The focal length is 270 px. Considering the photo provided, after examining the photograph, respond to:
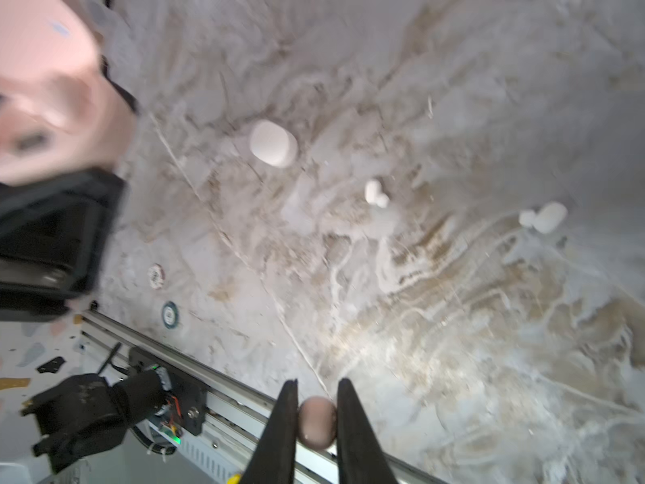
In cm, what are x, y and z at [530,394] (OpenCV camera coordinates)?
(16.0, 11.0, 21.1)

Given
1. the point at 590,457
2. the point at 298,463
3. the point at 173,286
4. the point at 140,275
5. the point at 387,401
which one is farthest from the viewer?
the point at 140,275

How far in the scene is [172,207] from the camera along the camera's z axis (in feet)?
1.41

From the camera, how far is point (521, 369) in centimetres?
21.3

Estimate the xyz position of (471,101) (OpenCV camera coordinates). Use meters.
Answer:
(0.126, -0.111, 0.230)

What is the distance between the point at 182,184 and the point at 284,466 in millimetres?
435

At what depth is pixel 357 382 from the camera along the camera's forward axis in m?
0.28

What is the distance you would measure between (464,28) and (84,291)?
1.057ft

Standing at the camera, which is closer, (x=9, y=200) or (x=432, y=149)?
(x=9, y=200)

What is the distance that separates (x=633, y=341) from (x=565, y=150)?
0.13 m

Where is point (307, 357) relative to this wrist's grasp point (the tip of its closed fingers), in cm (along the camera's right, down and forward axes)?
(-1.4, 7.3, 21.3)

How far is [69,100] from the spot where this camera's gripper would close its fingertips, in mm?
133

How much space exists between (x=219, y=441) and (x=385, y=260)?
1.080ft

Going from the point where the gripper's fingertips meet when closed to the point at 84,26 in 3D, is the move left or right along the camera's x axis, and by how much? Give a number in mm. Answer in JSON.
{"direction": "left", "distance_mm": 91}

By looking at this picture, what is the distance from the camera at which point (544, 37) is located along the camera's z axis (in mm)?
206

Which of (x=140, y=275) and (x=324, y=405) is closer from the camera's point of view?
(x=324, y=405)

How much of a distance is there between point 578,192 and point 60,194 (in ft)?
0.98

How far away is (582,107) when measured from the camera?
196mm

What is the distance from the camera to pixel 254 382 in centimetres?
34.6

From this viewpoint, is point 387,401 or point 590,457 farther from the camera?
point 387,401

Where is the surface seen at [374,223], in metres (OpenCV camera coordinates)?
(0.051, -0.017, 0.270)

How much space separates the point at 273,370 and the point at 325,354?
7.9 cm

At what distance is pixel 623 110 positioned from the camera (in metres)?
0.19

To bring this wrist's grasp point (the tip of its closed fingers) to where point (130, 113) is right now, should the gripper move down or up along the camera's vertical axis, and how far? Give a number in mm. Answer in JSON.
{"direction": "up", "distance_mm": 98}

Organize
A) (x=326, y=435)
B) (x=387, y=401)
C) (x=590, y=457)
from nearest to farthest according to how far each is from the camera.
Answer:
(x=326, y=435), (x=590, y=457), (x=387, y=401)

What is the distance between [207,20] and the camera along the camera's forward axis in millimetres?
392

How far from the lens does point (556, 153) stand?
0.20 metres
